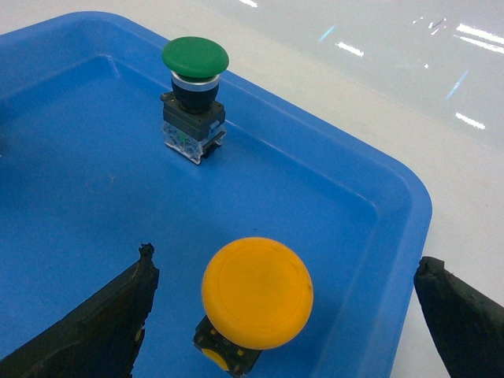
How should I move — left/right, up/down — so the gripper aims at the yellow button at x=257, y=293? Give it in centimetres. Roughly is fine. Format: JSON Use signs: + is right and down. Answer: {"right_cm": -1, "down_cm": 1}
